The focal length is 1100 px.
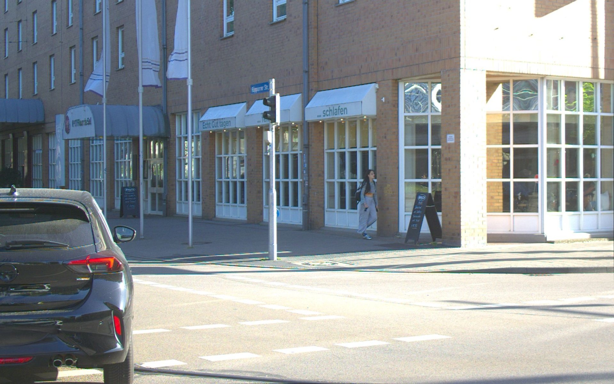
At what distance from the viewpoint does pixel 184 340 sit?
1078 centimetres

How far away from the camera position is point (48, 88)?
5905 cm

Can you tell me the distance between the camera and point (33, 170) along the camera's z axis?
6436 centimetres

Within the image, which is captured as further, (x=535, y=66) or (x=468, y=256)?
(x=535, y=66)

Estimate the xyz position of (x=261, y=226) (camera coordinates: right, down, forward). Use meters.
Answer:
(-1.29, 1.11, 32.20)

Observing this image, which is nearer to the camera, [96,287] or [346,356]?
[96,287]

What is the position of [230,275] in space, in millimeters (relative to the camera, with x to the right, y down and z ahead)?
(-1313, 1530, 19326)

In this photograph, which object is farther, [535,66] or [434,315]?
[535,66]

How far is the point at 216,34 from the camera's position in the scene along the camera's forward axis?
121 ft

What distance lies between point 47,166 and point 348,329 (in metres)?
51.5

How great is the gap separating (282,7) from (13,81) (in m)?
39.2

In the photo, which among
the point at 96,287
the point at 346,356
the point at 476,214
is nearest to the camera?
the point at 96,287

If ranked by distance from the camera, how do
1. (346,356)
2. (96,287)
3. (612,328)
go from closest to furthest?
1. (96,287)
2. (346,356)
3. (612,328)

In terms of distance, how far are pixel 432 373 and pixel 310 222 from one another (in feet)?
73.2

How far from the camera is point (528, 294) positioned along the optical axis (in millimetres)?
15589

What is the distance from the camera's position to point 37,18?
6127cm

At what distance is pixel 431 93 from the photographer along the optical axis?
86.0ft

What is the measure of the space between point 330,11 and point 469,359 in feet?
68.9

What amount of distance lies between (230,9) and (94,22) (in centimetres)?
1640

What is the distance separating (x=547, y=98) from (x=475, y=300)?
1172 centimetres

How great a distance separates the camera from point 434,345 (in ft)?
33.9

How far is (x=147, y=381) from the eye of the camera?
8651 mm

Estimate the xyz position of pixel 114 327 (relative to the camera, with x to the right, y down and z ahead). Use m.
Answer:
(-1.24, 0.90, 7.14)
